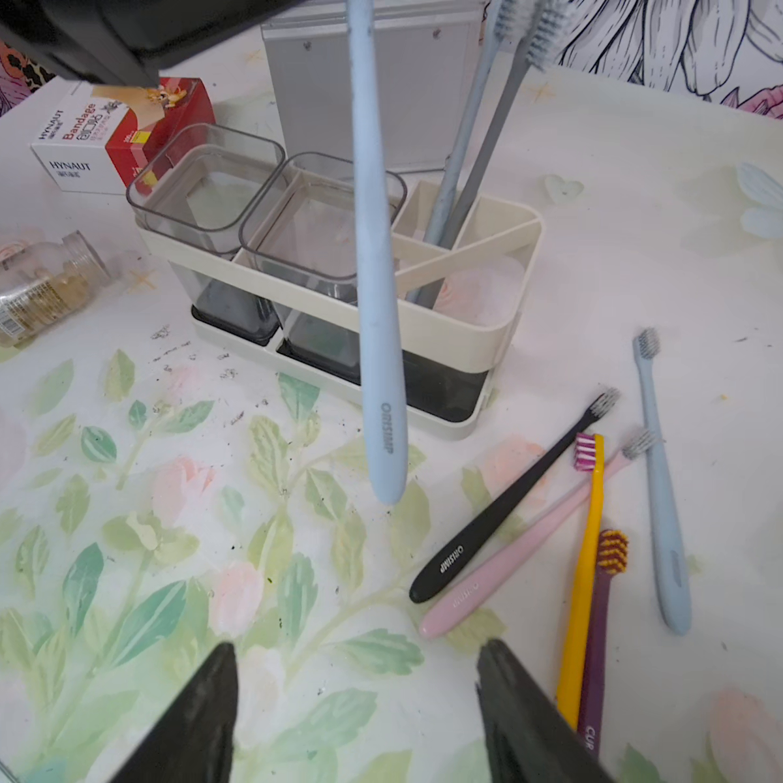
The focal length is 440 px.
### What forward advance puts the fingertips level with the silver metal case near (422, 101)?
About 36.4 cm along the axis.

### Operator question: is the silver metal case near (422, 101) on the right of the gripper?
Yes

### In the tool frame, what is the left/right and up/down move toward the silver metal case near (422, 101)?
It's 5.0 cm to the right and 13.8 cm up in the gripper's frame.

